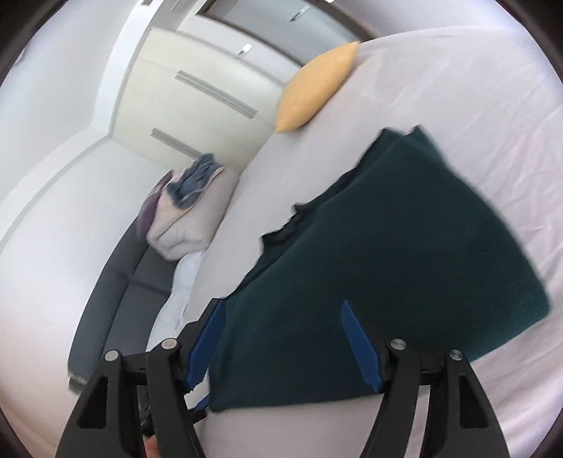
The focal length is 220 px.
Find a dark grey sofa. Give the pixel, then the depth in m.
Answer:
[116, 282], 1.273 m

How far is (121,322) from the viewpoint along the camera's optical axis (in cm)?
115.3

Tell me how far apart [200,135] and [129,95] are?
3.873ft

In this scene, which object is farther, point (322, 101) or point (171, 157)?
point (171, 157)

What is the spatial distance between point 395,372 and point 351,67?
741 millimetres

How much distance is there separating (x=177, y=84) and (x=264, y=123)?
3.855 ft

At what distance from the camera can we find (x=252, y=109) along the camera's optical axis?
83.69 inches

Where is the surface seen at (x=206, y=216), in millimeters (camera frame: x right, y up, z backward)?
(-493, 171, -1304)

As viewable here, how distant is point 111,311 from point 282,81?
3.08 m

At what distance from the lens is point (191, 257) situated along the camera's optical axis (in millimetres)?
1334

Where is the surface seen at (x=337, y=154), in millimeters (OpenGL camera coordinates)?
(94, 156, -350)

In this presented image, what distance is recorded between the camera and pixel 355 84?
16.56 inches

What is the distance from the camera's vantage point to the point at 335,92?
530 mm

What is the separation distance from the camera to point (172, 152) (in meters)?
2.37

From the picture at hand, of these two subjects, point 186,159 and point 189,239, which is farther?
point 186,159

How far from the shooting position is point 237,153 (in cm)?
248.8

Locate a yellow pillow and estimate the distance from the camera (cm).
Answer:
(317, 88), 50.1 cm

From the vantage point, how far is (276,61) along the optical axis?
2.08 metres

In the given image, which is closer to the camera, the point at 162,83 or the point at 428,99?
the point at 428,99
